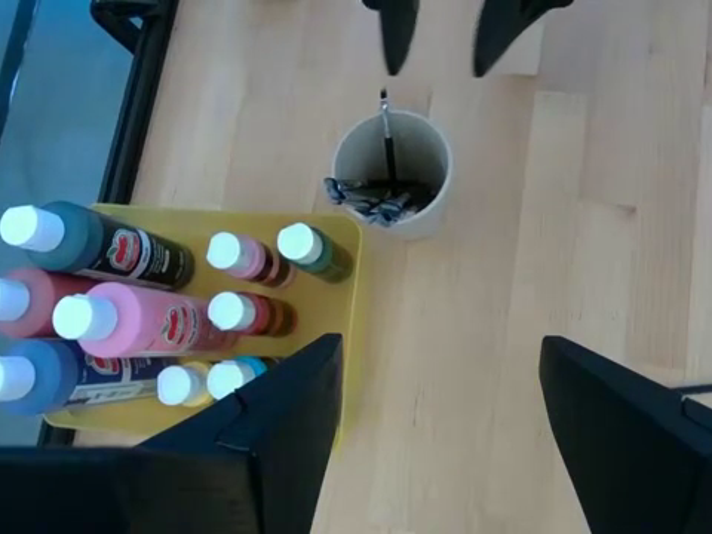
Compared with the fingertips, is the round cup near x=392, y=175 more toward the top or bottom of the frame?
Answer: top
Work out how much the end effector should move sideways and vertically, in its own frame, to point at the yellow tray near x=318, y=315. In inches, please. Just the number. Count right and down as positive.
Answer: (-3.2, 5.1)
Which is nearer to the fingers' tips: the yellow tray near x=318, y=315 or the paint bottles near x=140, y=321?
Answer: paint bottles
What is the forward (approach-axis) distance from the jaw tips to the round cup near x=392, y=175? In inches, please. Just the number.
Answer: 11.0
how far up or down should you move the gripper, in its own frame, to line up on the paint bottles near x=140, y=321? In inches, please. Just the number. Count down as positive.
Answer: 3.2
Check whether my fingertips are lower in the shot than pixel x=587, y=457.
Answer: no
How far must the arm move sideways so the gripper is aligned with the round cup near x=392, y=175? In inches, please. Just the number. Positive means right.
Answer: -0.6
